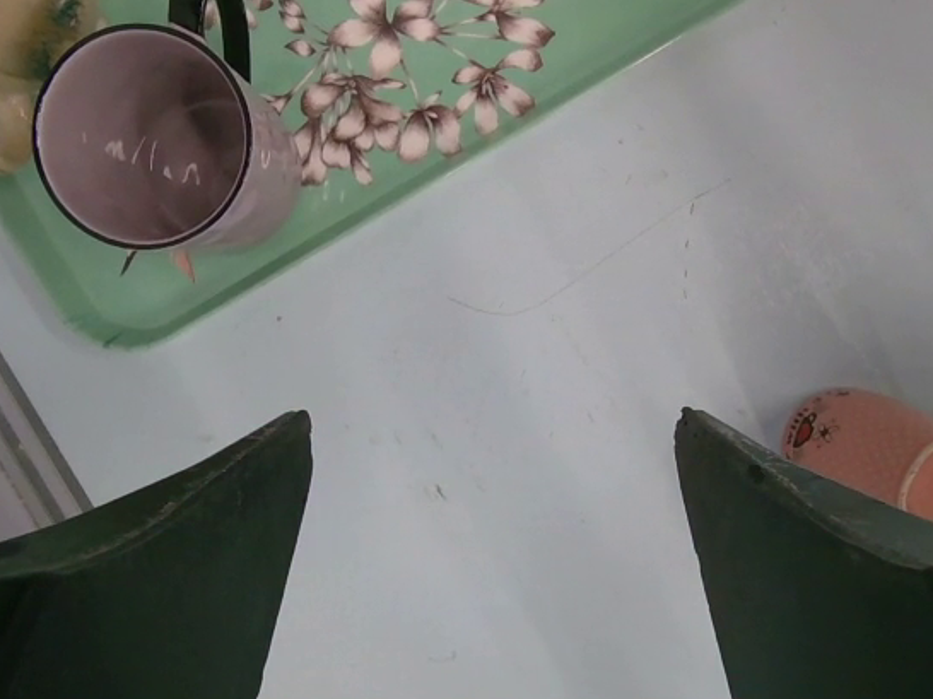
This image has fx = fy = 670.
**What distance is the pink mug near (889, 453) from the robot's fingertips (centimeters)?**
Roughly 22.5 cm.

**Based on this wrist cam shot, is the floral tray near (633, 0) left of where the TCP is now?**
No

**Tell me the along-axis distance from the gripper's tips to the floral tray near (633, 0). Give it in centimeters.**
Approx. 28.0 cm.

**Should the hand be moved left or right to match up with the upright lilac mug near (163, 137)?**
Left for the upright lilac mug near (163, 137).

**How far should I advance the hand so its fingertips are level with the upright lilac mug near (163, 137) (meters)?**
0.220 m more.

